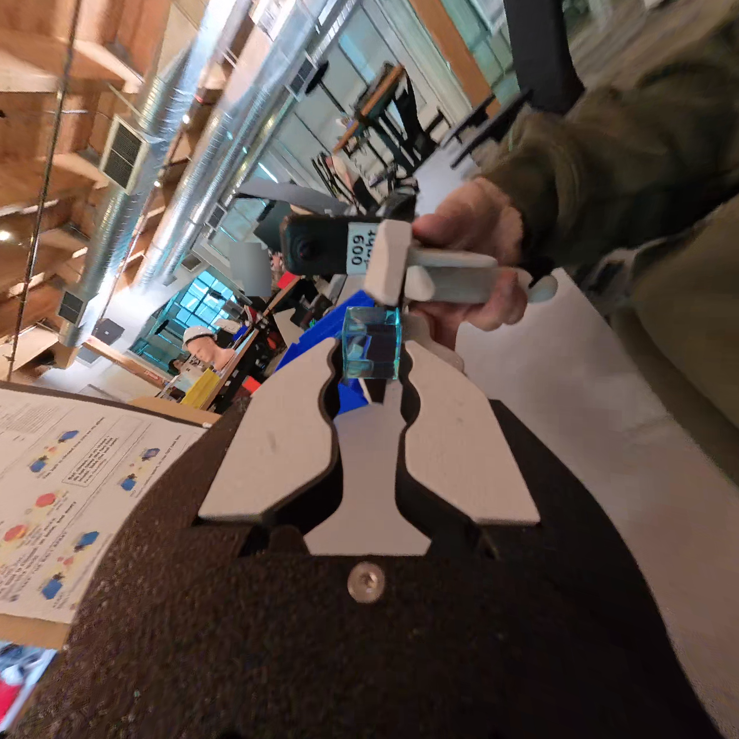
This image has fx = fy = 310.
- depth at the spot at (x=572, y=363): 28 centimeters
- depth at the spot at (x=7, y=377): 487 centimeters
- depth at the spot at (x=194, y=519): 6 centimeters
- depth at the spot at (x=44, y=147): 331 centimeters
